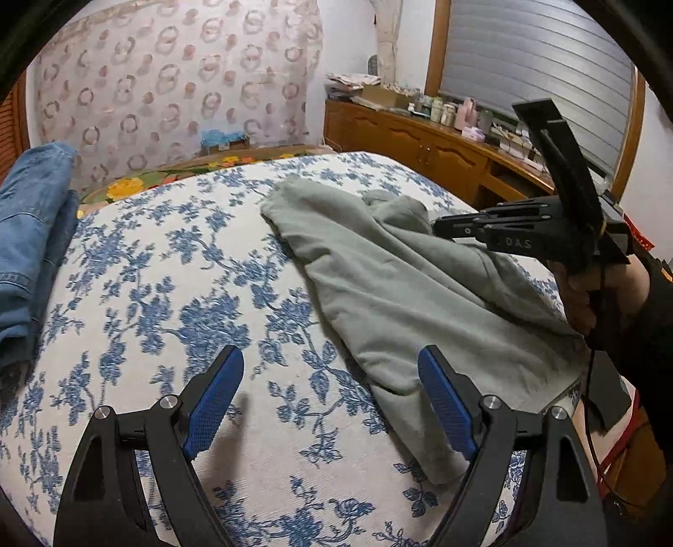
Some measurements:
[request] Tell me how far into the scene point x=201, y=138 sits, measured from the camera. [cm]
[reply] Approx. 153.4 centimeters
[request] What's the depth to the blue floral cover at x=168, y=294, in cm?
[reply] Approx. 16.5 centimeters
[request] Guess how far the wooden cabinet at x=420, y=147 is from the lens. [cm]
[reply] Approx. 129.0 centimeters
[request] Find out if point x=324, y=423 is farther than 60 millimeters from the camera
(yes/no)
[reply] Yes
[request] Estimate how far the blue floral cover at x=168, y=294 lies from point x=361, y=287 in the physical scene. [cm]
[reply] Approx. 13.8 centimeters
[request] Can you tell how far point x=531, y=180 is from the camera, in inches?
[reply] Approx. 32.9 inches
